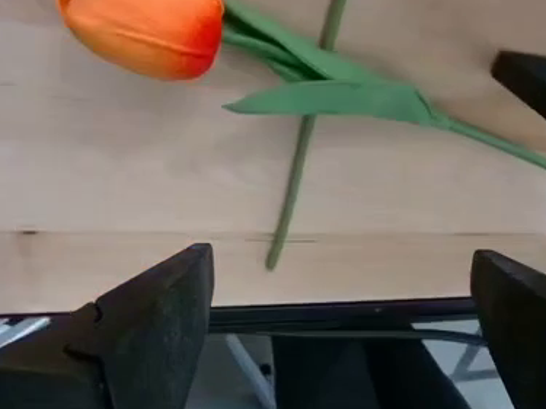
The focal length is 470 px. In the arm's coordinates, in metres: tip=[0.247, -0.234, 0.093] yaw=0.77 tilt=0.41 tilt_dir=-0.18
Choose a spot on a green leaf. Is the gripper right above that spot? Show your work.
Green leaf: at (334, 67)
Spot straight below the gripper: (271, 88)
Error right in the picture ≈ 0.021 m
Error up in the picture ≈ 0.012 m
Picture right, in the arm's axes = (cos(yaw), sin(yaw)) = (cos(0.77), sin(0.77)) = (0.718, 0.696)
Picture up, in the arm's axes = (-sin(yaw), cos(yaw)) = (-0.696, 0.718)
Move = error right × picture right + error up × picture up = 0.021 × (0.718, 0.696) + 0.012 × (-0.696, 0.718) = (0.007, 0.023) m
New position = tip + move = (0.247, -0.234) + (0.007, 0.023) = (0.254, -0.211) m
Length of the move = √(0.007² + 0.023²) = 0.024 m
Lined up (within 0.02 m)? 0.024 ≥ 0.02, so no
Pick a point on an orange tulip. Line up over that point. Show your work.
Orange tulip: at (139, 2)
Spot straight below the gripper: (271, 88)
Error right in the picture ≈ -0.039 m
Error up in the picture ≈ 0.046 m
Picture right, in the arm's axes = (cos(yaw), sin(yaw)) = (cos(0.77), sin(0.77)) = (0.718, 0.696)
Picture up, in the arm's axes = (-sin(yaw), cos(yaw)) = (-0.696, 0.718)
Move = error right × picture right + error up × picture up = -0.039 × (0.718, 0.696) + 0.046 × (-0.696, 0.718) = (-0.060, 0.006) m
New position = tip + move = (0.247, -0.234) + (-0.060, 0.006) = (0.187, -0.228) m
Length of the move = √((-0.060)² + 0.006²) = 0.060 m
Lined up before the move (within 0.02 m)? 0.060 ≥ 0.02, so no
